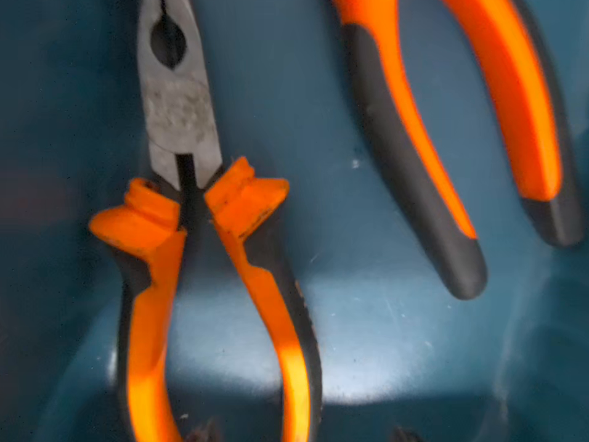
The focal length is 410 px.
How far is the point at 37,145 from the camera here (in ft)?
0.30

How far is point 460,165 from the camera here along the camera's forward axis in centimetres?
12.9

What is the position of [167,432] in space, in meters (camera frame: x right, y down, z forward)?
(-0.036, 0.056, 0.118)

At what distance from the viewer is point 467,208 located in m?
0.13

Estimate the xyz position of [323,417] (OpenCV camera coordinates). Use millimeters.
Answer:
(10, 62, 139)

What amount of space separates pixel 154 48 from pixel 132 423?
9.4cm

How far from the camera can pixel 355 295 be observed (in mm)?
134

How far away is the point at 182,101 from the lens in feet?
0.35

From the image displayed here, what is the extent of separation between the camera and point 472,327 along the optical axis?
0.14m

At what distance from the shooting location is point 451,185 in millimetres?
118

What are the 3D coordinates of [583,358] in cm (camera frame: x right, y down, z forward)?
(8.4, 3.7, 11.8)

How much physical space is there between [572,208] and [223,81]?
0.11 meters

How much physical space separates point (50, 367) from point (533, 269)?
14.5 centimetres

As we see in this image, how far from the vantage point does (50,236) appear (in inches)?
3.97

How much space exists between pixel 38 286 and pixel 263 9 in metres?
0.09

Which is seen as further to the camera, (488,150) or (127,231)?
(488,150)

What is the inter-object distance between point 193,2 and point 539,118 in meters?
0.10

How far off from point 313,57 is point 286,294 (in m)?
0.07

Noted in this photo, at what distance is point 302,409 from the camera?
118 mm

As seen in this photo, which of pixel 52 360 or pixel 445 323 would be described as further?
pixel 445 323

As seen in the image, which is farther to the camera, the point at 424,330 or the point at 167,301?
the point at 424,330
